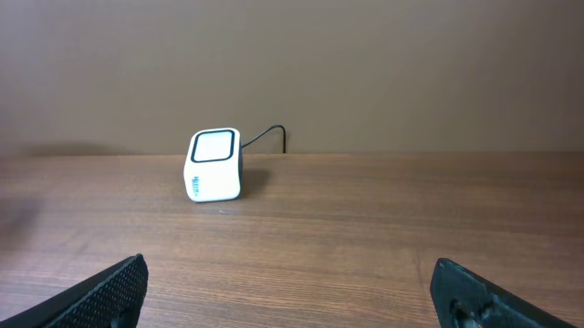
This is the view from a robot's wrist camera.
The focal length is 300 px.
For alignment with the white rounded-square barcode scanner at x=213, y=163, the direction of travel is left.
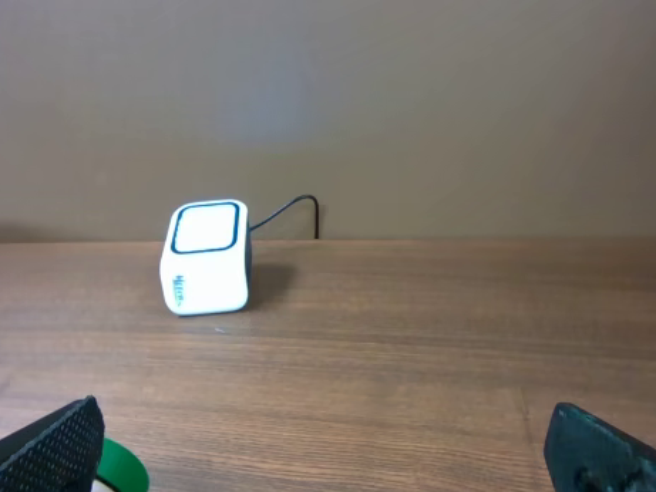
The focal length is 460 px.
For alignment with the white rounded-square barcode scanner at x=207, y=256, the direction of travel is left.
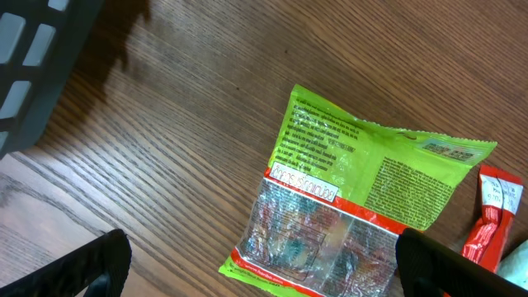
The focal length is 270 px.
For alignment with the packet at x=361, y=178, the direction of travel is right.
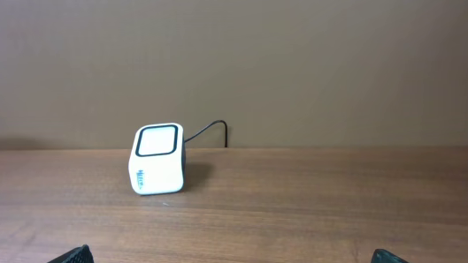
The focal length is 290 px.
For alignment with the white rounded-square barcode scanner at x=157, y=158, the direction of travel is left.
